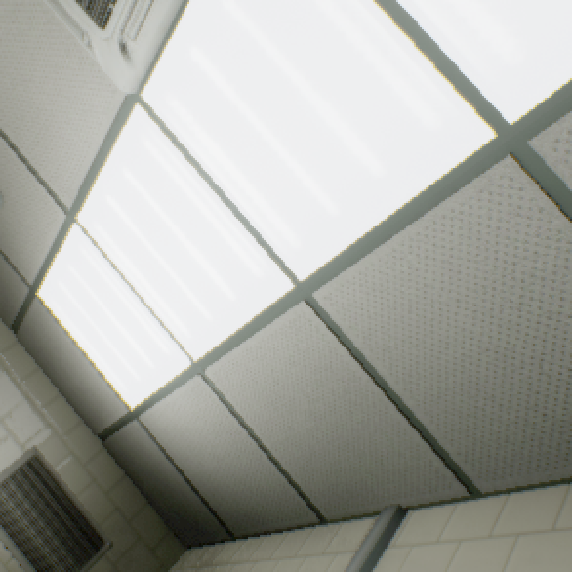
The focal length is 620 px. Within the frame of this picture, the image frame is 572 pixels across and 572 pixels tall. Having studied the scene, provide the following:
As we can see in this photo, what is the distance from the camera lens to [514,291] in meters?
1.86

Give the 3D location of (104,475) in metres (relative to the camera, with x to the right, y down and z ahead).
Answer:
(-1.31, 1.33, 4.47)

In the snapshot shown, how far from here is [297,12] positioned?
175 centimetres

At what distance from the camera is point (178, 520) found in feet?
14.4

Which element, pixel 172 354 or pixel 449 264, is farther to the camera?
pixel 172 354

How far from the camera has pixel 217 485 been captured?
3719mm

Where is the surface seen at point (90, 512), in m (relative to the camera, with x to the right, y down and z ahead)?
(-1.36, 1.53, 4.33)

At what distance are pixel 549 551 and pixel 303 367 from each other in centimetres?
106

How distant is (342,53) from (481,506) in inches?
66.0

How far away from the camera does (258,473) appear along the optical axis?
11.0ft

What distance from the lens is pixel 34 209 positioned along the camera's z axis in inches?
130

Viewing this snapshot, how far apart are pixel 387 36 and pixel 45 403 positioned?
375 centimetres

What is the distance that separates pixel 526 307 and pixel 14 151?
256 cm

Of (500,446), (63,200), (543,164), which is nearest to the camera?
(543,164)

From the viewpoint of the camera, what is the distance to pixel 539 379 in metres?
1.98

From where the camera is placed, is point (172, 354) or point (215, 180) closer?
point (215, 180)

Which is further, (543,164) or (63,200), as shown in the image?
(63,200)

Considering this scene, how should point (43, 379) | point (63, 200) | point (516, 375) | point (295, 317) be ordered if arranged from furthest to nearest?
point (43, 379), point (63, 200), point (295, 317), point (516, 375)

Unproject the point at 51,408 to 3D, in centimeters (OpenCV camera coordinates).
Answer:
(-170, 87, 444)

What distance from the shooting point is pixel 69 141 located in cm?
276

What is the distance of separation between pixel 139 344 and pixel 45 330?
106 centimetres

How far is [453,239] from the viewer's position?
1.87 m

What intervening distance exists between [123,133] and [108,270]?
900mm
